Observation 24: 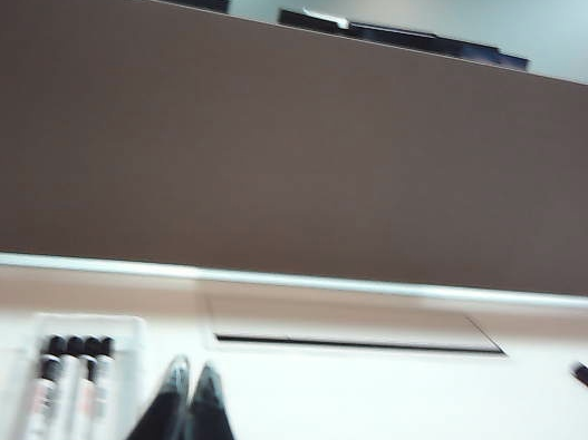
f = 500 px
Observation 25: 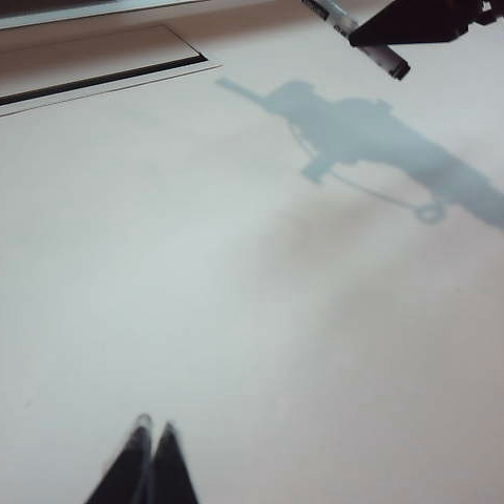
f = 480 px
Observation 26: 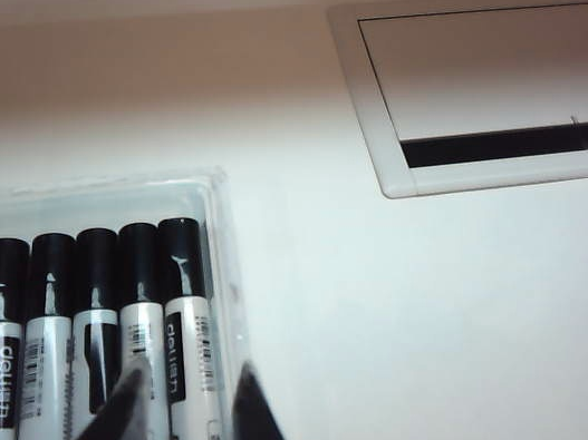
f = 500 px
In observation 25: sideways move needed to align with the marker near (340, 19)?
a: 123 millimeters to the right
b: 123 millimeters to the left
a
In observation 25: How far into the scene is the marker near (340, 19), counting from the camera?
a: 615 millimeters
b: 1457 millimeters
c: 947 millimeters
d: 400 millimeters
d
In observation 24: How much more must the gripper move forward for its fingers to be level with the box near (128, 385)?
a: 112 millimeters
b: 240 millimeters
b
